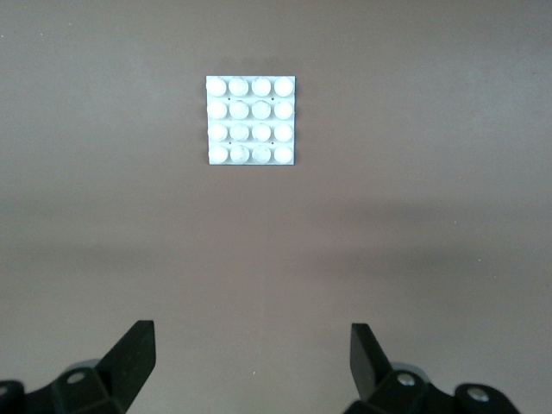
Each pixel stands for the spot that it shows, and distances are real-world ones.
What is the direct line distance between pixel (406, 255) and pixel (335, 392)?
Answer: Close to 276 mm.
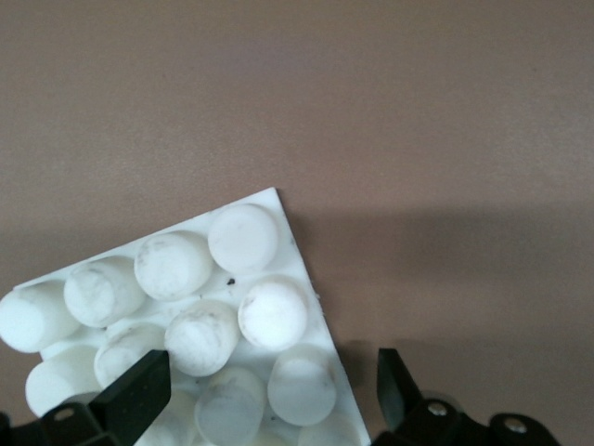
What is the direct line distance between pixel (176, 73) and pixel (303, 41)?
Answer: Close to 56 mm.
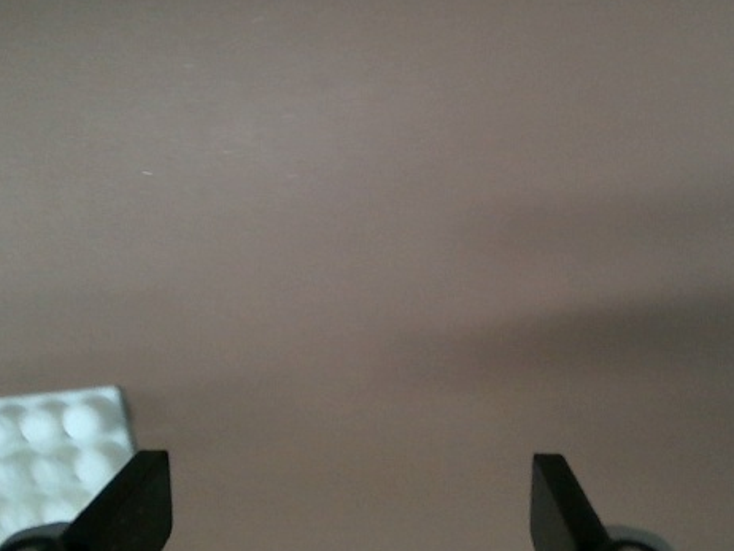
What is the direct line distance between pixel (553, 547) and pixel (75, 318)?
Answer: Close to 365 mm.
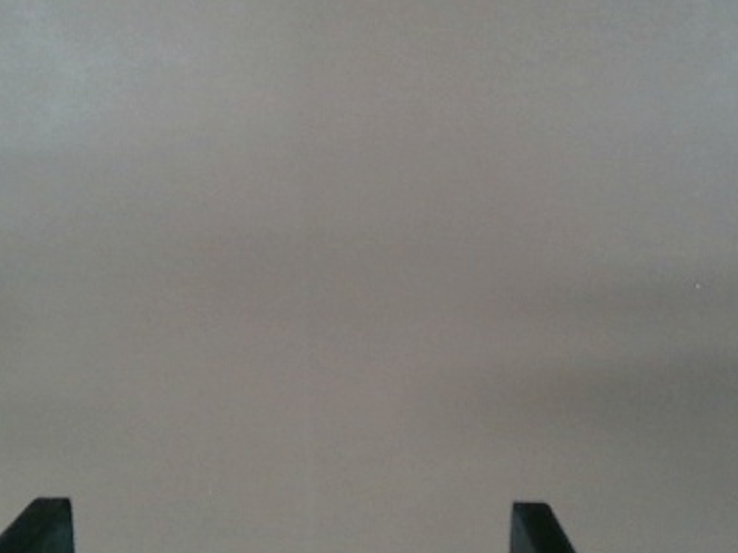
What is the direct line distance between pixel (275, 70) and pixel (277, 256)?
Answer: Close to 138 mm.
